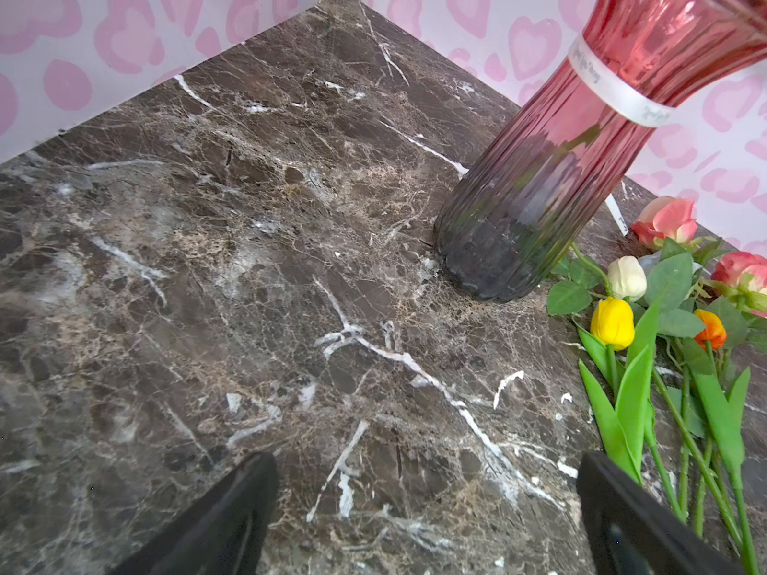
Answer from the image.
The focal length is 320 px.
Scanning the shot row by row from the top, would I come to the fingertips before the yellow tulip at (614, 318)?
No.

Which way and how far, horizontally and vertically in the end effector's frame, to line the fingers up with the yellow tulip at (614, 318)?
Move the gripper 16.7 centimetres right and 6.5 centimetres down.

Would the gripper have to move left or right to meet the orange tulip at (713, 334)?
Pretty sure it's right.

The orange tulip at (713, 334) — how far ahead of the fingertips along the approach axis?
It's 20.6 centimetres.

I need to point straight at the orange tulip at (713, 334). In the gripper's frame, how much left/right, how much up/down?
The alignment correction needed for the orange tulip at (713, 334) in the end effector's frame is 28.9 centimetres right and 9.8 centimetres down.

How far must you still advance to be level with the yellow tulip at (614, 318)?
The yellow tulip at (614, 318) is 18.0 centimetres ahead.

